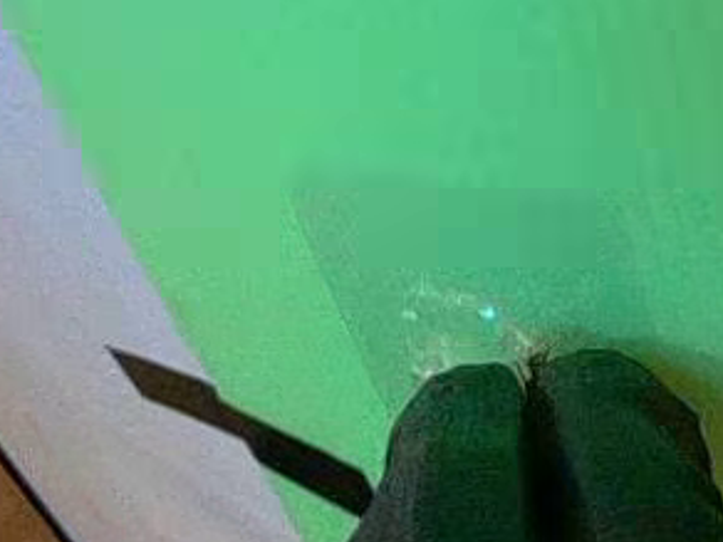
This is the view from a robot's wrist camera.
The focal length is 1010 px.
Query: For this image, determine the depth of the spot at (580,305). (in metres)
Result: Estimated at 0.096 metres.
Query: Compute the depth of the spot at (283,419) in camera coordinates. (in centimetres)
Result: The depth is 18.4 centimetres.
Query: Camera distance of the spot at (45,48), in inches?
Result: Estimated at 6.6 inches.
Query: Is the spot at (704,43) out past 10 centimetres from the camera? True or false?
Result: False
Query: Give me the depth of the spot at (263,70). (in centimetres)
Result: I'd say 11.6 centimetres.
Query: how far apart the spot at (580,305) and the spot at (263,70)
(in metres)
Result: Around 0.046 metres, point to point.
